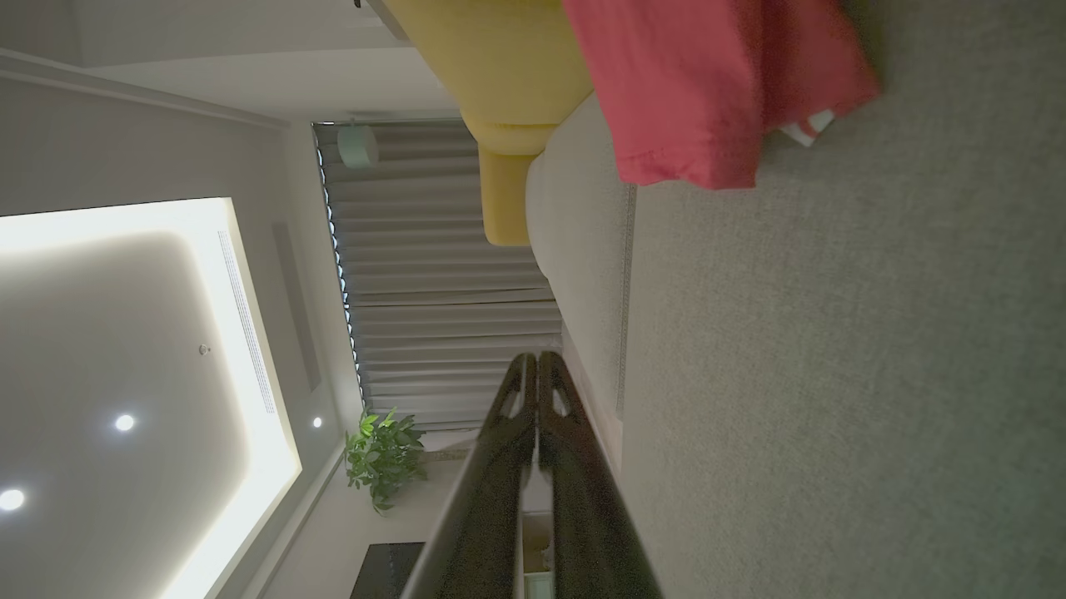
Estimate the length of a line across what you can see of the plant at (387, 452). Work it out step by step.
Actual size: about 71.1 cm
Edges: (348, 485), (416, 430)
Apparent size = sqrt((416 - 348)^2 + (485 - 430)^2) = 87 px
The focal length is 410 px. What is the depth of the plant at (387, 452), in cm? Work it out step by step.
Distance = focal length * actual size / apparent size = 410 * 71.1 / 87 = 335.1 cm
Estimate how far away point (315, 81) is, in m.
1.938
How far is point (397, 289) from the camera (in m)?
3.720
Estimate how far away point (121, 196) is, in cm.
194.7
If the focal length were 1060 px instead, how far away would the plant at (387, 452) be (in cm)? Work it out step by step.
Distance = focal length * actual size / apparent size = 1060 * 71.1 / 87 = 866.3 cm
